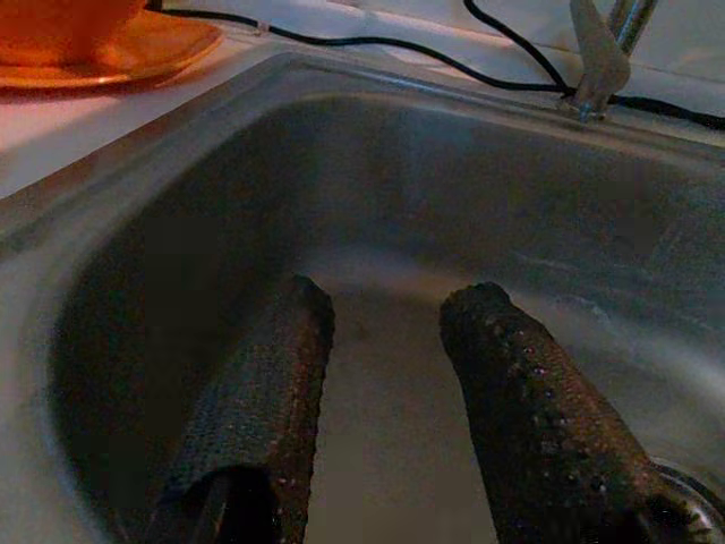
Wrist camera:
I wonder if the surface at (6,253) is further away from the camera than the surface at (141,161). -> no
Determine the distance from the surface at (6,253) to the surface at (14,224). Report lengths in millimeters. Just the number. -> 17
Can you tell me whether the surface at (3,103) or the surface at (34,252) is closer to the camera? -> surface at (34,252)
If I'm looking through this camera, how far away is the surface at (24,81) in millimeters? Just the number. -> 222
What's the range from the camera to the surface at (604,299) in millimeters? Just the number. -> 406
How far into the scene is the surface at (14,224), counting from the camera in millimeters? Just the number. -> 144
